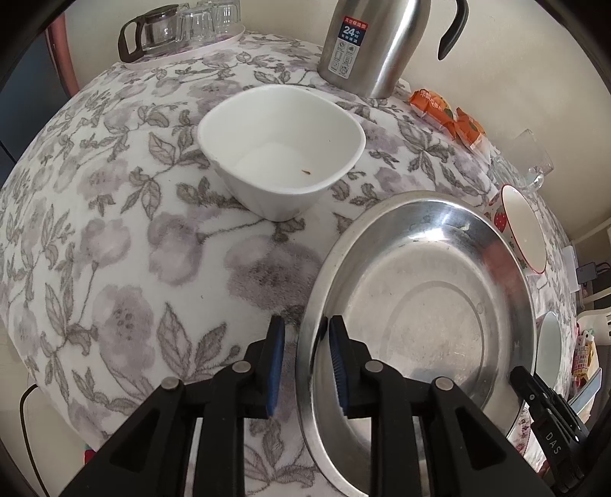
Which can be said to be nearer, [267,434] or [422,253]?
[267,434]

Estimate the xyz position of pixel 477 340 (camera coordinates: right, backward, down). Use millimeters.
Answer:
(154, -159, 68)

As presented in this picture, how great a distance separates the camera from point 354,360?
8.3 cm

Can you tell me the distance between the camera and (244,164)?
0.196 meters

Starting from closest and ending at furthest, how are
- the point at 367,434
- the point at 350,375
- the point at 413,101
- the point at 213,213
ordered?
the point at 350,375, the point at 367,434, the point at 213,213, the point at 413,101

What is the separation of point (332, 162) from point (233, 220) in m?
0.094

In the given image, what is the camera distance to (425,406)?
62mm

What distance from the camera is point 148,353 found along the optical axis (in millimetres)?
135

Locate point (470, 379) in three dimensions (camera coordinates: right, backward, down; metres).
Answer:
(0.144, -0.147, 0.101)

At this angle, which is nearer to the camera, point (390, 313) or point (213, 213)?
point (390, 313)

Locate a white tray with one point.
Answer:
(228,39)

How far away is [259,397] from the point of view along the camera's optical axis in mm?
66

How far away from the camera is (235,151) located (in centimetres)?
18.6

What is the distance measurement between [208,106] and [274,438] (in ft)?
1.046

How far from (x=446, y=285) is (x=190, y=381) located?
0.689ft

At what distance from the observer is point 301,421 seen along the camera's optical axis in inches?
3.67

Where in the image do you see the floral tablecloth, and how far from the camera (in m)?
(114, 229), 0.155 m

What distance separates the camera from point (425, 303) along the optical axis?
0.520 ft

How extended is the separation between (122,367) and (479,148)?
1.693ft
